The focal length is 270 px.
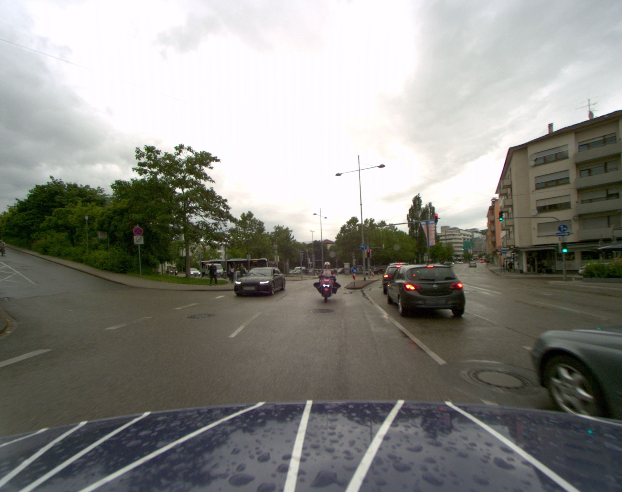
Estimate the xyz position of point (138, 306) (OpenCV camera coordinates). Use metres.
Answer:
(-6.99, 2.45, 10.75)

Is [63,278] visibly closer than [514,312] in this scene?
No

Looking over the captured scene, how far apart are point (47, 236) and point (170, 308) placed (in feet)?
153

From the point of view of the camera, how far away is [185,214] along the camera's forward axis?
23176mm

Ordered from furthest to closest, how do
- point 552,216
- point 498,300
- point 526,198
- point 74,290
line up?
point 526,198, point 552,216, point 74,290, point 498,300

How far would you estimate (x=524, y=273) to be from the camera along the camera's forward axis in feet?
113

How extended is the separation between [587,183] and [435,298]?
36.0 meters

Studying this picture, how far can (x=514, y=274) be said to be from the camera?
35817 mm

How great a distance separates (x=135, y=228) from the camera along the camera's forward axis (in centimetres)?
1861

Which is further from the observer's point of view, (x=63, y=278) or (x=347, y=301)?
(x=63, y=278)

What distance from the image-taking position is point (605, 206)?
28.8 meters

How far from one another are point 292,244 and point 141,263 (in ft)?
90.0

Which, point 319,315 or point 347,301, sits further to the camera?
point 347,301

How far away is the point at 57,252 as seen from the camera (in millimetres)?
31429

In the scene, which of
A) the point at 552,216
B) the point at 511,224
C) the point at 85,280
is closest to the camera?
the point at 85,280

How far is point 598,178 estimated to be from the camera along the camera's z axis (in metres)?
29.4

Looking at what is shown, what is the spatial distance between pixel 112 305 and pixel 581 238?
1679 inches

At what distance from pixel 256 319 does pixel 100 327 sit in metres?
4.15

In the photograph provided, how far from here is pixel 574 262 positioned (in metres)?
31.0

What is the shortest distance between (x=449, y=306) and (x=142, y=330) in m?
8.00

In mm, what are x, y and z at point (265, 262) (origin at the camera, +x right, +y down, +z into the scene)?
(-7052, 2652, 42062)

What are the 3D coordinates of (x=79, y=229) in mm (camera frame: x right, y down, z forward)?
(-23566, -1568, 27558)

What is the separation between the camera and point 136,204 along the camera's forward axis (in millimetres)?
21682
